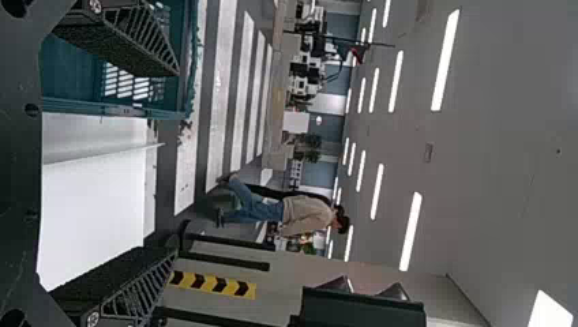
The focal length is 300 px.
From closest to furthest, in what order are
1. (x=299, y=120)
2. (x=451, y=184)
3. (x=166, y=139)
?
(x=166, y=139) < (x=451, y=184) < (x=299, y=120)

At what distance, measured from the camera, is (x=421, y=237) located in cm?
383.9

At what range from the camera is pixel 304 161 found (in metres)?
14.847

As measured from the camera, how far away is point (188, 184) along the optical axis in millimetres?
2811

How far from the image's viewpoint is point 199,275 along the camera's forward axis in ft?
8.219

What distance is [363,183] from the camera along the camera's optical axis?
322.74 inches

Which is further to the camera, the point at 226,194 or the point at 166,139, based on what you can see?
the point at 226,194

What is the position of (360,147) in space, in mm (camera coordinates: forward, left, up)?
(9472, -2284, 459)

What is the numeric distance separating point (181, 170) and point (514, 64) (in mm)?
3001

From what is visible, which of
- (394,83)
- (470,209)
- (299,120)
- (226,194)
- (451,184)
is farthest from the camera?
(299,120)

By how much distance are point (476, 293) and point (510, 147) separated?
1.280 metres

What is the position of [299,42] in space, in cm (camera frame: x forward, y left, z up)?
(648.6, -22.1, 262.6)

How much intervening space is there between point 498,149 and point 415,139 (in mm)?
2151

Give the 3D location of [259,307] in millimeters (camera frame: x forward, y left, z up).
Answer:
(2445, 245, -1208)

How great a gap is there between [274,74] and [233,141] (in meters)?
3.144

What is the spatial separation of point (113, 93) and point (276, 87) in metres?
6.690

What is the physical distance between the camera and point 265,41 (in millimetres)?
5330

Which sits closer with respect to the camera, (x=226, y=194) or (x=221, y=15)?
(x=221, y=15)

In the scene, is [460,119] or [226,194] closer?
[460,119]

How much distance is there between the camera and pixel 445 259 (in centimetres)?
316.0

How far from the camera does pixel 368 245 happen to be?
21.719 ft

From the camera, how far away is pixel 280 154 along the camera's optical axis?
6.975 m

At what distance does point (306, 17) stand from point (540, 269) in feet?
23.469
